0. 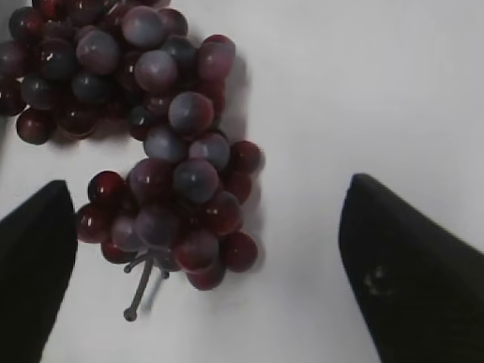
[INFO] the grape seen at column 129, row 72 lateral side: left
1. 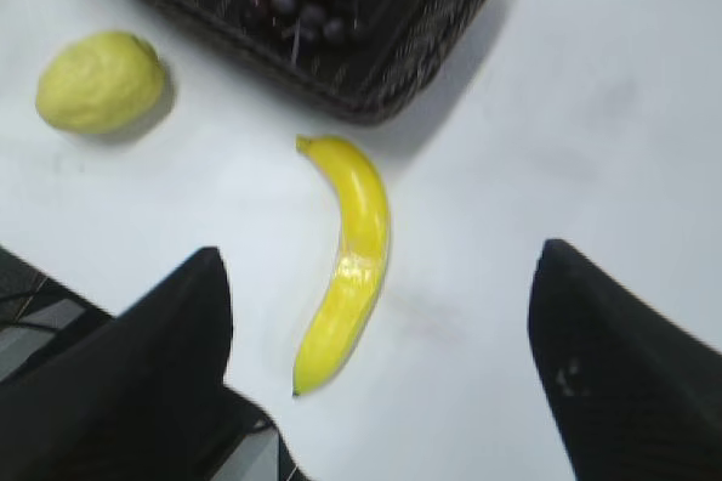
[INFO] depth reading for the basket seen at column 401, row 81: 34.8 centimetres
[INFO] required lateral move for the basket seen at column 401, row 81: right
